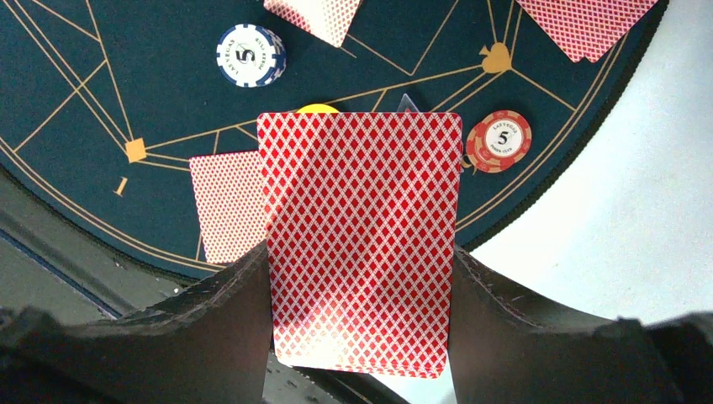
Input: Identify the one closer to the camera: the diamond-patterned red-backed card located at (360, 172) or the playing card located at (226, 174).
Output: In the depth comparison of the diamond-patterned red-backed card located at (360, 172) and the playing card located at (226, 174), the closer one is the diamond-patterned red-backed card.
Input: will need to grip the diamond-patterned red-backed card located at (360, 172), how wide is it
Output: Edge to edge, the diamond-patterned red-backed card located at (360, 172) spans 6.2 centimetres.
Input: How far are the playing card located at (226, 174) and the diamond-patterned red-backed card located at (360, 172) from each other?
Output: A straight line from the playing card located at (226, 174) to the diamond-patterned red-backed card located at (360, 172) would be 20.3 centimetres long.
